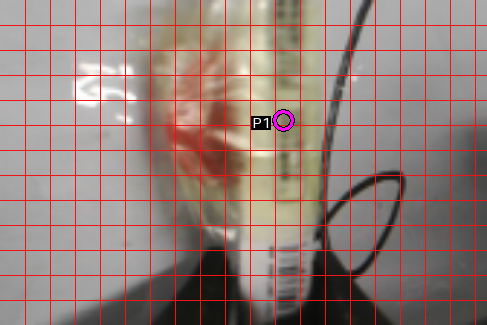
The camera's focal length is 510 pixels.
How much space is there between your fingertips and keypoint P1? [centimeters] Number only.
4.2
